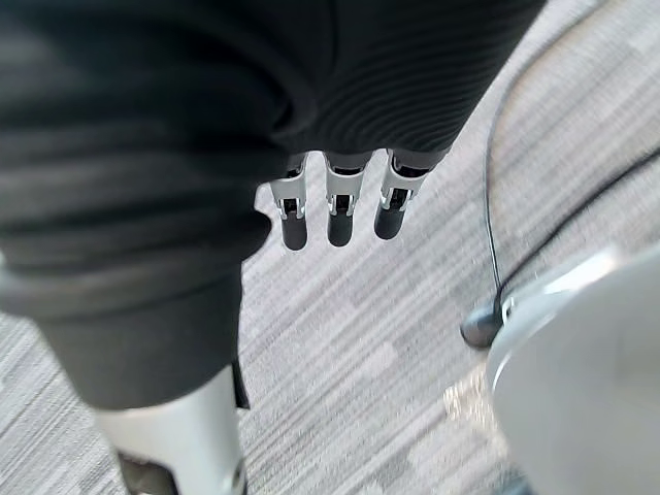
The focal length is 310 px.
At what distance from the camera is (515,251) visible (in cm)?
49.5

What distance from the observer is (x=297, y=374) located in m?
0.581

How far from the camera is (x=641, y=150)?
1.503ft

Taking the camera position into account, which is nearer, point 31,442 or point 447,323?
point 447,323

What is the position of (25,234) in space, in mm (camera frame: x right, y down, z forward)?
(-41, -3, 42)

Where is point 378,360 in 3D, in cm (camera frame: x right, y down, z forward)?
(10.1, 17.5, 53.8)

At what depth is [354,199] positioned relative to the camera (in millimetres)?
154

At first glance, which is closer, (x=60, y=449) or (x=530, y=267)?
(x=530, y=267)

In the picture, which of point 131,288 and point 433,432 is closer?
point 131,288

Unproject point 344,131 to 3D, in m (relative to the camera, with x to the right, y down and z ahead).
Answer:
(0.006, -0.030, 0.072)

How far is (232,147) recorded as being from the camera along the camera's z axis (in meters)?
0.048

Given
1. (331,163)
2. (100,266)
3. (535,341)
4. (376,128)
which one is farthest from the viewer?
(535,341)

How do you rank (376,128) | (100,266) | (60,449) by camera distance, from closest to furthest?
(100,266)
(376,128)
(60,449)

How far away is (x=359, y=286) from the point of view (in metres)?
0.567

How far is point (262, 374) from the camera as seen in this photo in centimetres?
60.4

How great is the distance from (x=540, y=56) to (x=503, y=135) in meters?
0.150

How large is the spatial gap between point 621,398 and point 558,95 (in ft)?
1.698

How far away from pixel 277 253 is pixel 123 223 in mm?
587

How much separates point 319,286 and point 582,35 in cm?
61.7

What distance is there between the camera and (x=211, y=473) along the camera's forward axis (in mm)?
64

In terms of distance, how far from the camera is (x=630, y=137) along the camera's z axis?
465 mm

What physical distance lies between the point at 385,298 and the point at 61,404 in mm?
850

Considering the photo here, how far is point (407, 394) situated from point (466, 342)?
0.423 ft
